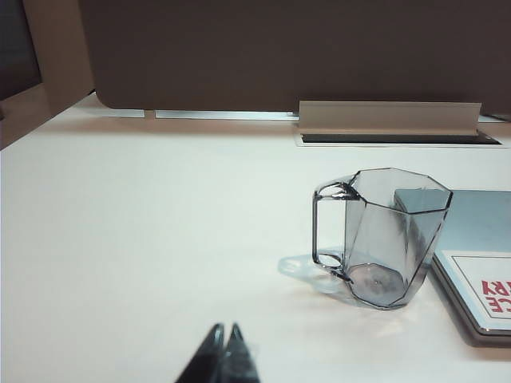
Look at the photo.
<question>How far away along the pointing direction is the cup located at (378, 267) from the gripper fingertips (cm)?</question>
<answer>approximately 16.6 cm</answer>
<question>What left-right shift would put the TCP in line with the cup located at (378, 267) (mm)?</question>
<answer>102 mm right</answer>
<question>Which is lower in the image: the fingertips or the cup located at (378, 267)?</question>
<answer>the fingertips</answer>
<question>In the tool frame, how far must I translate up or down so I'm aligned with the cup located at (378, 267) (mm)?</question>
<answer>118 mm down</answer>
